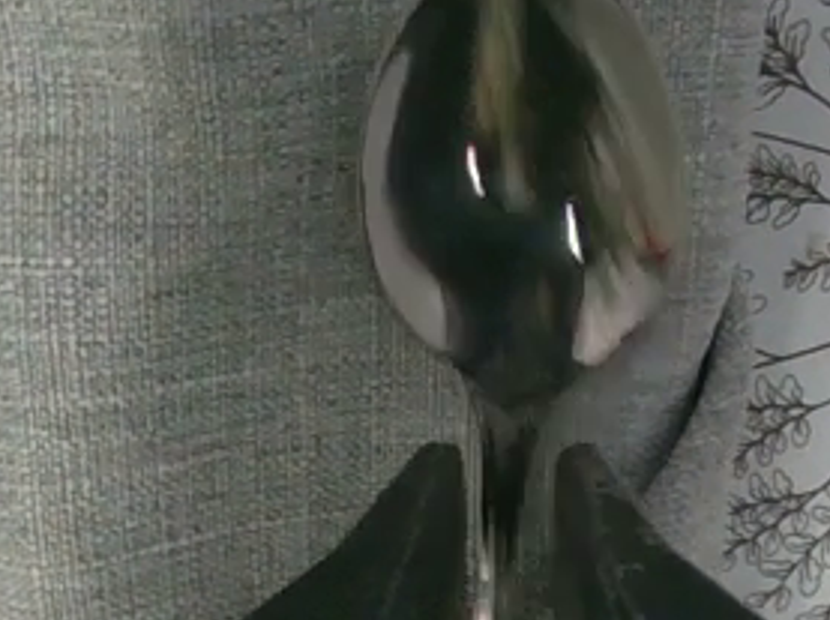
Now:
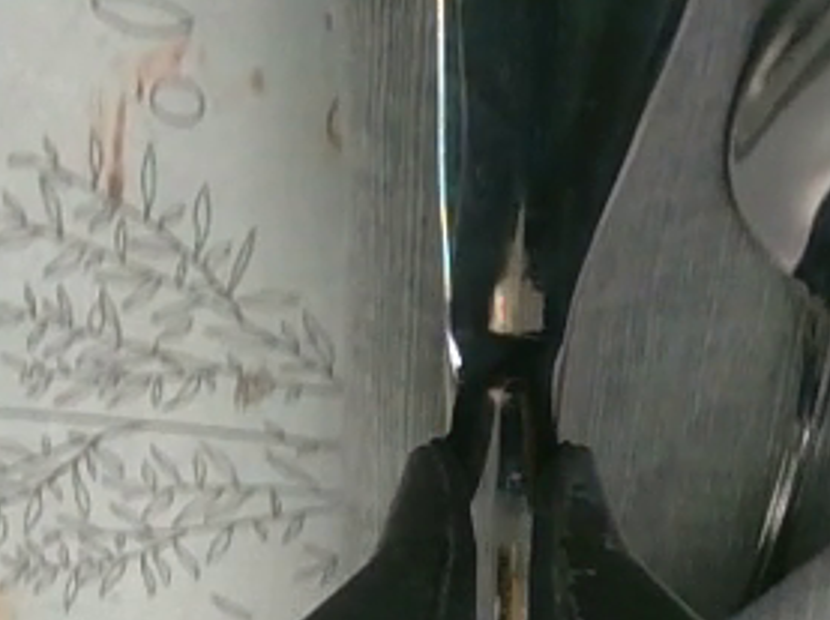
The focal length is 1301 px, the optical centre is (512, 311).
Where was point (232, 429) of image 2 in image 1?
out of view
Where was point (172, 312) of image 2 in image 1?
out of view
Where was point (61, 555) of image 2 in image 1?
out of view
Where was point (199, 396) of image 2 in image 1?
out of view
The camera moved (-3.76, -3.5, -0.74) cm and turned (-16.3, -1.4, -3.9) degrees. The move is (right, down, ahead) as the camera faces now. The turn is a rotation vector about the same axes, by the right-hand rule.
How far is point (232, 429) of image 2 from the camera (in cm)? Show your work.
In image 1: out of view, so can't triangulate
Depth ≈ 18.1 cm
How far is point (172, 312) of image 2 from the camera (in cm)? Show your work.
In image 1: out of view, so can't triangulate
Depth ≈ 17.1 cm
